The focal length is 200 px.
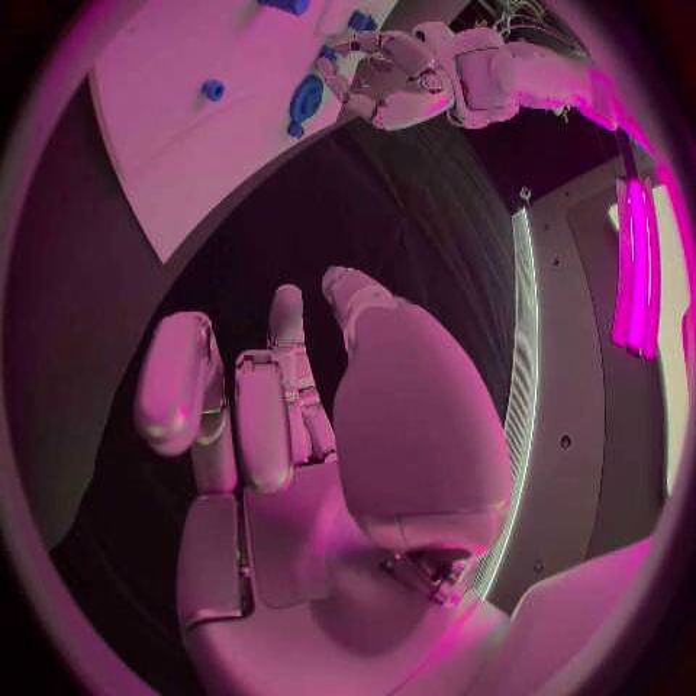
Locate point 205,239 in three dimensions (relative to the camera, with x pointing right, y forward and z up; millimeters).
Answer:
(-199, 222, 124)

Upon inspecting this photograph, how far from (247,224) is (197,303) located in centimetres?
12.4

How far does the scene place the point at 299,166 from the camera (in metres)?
0.30

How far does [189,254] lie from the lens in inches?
8.01

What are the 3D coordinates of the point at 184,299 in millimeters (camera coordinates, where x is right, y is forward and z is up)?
(-220, 214, 53)

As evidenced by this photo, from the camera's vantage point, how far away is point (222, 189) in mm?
184

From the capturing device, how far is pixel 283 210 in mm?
296

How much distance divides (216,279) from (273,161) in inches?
6.81

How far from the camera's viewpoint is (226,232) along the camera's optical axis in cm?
24.3

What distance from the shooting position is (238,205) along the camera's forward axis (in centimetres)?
24.7

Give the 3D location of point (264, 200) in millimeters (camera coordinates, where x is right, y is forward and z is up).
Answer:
(-130, 273, 195)

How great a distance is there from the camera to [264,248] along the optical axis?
0.925ft

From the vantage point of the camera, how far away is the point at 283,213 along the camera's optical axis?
297mm

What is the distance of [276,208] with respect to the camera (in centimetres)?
28.8
